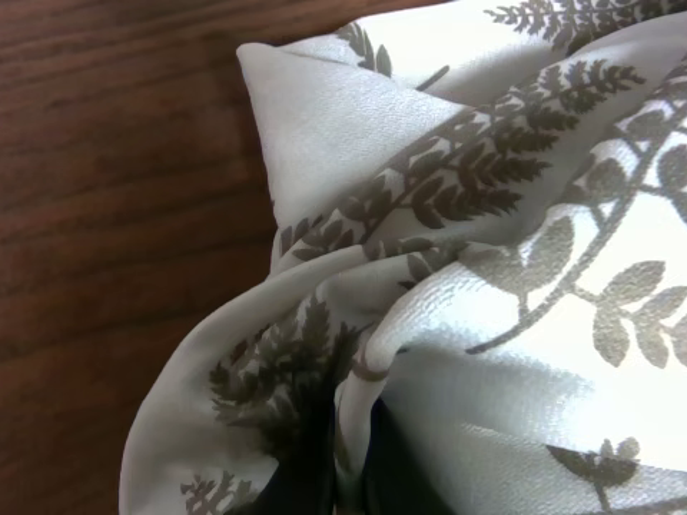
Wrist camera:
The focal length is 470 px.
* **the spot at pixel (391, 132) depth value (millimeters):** 110
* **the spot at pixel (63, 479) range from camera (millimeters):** 105
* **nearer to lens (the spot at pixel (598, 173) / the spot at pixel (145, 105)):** spot at pixel (598, 173)
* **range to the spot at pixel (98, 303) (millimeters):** 113
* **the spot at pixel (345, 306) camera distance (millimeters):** 91
